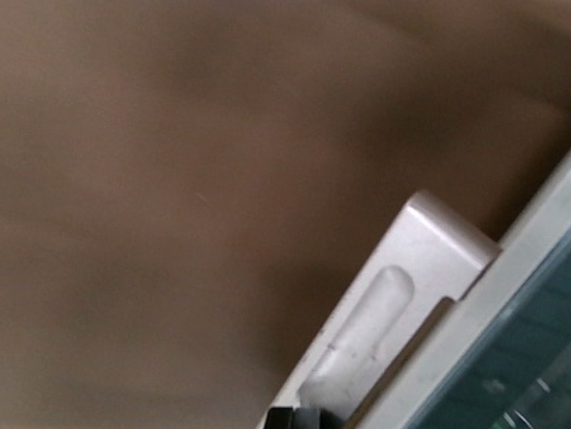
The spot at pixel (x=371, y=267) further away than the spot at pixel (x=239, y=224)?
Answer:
No.
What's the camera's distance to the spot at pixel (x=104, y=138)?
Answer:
Estimated at 23.4 centimeters.
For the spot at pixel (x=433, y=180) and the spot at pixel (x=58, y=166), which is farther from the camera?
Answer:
The spot at pixel (x=433, y=180) is deeper.
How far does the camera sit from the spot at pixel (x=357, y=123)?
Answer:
That's 24.9 centimeters.
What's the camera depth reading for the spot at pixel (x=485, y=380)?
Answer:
Its depth is about 25.8 centimeters.
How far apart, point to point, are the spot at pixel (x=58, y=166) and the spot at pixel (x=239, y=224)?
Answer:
Somewhere around 8.2 centimeters.
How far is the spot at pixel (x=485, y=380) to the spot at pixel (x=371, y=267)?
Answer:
14.2 centimeters or so.
